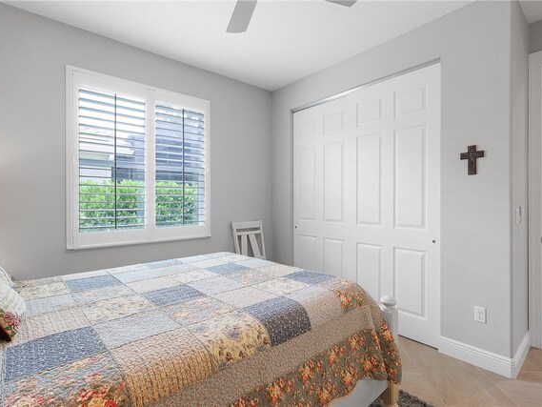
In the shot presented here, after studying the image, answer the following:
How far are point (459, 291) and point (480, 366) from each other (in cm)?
54

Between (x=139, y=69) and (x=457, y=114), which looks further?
(x=139, y=69)

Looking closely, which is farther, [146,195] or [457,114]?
[146,195]

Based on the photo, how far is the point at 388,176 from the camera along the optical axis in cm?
283

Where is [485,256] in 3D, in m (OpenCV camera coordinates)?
(1.58, 0.39, 2.20)

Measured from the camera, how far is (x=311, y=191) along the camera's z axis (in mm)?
3582

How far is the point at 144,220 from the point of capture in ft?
9.44

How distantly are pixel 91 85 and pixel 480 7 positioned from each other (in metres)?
3.19

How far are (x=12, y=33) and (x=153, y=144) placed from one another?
4.22ft

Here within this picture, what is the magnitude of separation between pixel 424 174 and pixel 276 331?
2.06 meters

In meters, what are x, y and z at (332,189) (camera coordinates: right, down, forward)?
(0.70, -0.16, 3.34)

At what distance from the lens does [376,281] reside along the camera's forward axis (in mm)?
2944

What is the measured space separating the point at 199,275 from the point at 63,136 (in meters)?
1.71

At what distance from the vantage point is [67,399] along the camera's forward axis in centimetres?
74

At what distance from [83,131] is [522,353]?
397 centimetres

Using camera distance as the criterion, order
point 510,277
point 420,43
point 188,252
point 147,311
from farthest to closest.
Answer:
point 188,252 → point 420,43 → point 510,277 → point 147,311

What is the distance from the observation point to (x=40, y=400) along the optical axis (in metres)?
0.72

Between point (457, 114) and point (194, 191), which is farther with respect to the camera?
point (194, 191)

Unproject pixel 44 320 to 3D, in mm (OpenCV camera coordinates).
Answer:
(-953, 492, 1211)

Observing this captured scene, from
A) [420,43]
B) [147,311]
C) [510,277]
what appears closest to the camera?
[147,311]

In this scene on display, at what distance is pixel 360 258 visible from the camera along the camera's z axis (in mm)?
3074

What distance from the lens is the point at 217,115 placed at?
345 cm

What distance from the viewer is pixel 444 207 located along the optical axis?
243 cm
